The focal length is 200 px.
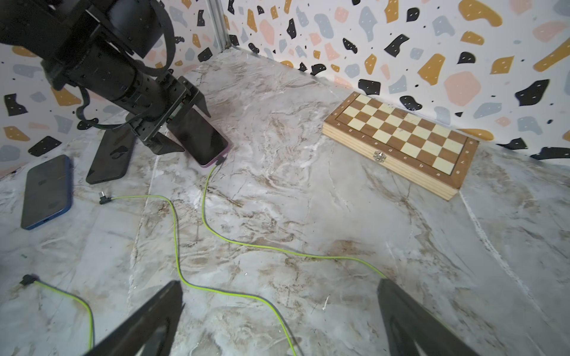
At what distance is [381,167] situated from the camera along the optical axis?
361 millimetres

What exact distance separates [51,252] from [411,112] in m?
0.726

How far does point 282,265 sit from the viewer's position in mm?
281

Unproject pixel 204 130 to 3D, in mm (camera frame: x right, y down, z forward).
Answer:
(-165, -94, 434)

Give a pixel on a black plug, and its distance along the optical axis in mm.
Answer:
[220, 160], 390 mm

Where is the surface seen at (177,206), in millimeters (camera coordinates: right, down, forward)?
(-177, 47, 344)

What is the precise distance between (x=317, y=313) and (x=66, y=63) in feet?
1.239

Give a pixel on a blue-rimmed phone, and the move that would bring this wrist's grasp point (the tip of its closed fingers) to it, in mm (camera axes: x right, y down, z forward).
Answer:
(46, 191), offset (-438, -26, 277)

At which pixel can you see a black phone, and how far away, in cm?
(111, 157), 41.1 cm

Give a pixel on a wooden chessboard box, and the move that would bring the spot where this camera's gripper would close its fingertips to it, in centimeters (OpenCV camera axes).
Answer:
(397, 141), offset (20.6, -10.9, 25.8)

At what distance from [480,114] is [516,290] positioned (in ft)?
0.985

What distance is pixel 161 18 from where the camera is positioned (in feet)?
0.761

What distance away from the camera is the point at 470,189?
0.326 meters

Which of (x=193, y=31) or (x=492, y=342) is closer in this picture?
(x=492, y=342)

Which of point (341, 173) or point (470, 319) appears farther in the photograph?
point (341, 173)

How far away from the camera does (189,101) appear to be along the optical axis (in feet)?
1.047

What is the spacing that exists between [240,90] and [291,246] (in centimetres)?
40.4

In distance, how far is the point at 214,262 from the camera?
289 mm

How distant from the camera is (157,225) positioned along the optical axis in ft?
1.071

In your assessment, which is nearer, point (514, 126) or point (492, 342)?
point (492, 342)

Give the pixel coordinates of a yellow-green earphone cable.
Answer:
(203, 209)

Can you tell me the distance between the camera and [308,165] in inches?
14.77
